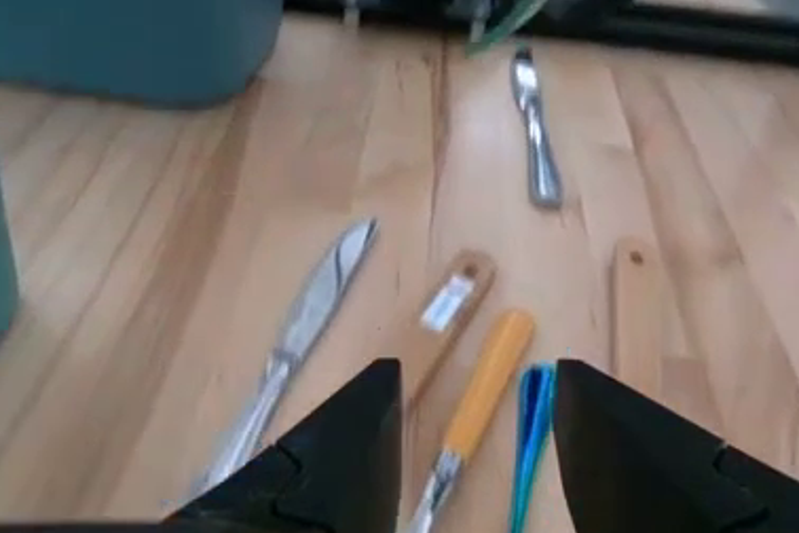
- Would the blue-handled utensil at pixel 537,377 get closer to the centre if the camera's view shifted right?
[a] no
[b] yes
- b
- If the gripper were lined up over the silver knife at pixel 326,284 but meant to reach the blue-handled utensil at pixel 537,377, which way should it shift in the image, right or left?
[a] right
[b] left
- a
